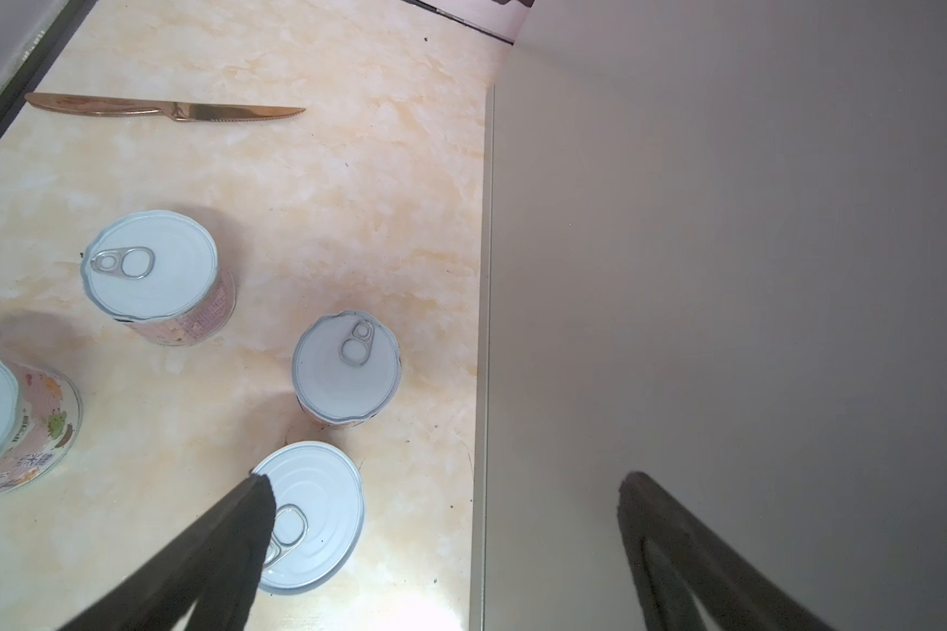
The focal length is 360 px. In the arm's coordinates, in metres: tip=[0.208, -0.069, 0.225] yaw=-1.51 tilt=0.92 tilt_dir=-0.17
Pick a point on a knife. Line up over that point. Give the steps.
Knife: at (91, 105)
Spot straight below the gripper: (360, 478)
Error right in the image ≈ -0.254 m
Error up in the image ≈ 0.278 m
Image right, in the arm's axes = (cos(yaw), sin(yaw)) = (cos(-1.51), sin(-1.51)) = (0.061, -0.998)
Image up, in the arm's axes = (-sin(yaw), cos(yaw)) = (0.998, 0.061)
Move = error right · image right + error up · image up = -0.254 · (0.061, -0.998) + 0.278 · (0.998, 0.061) = (0.262, 0.270) m
Target = tip + move = (0.208, -0.069) + (0.262, 0.270) = (0.470, 0.201) m
Distance to move = √(0.262² + 0.270²) = 0.376 m
Already lined up (within 0.02 m)? 0.376 ≥ 0.02, so no
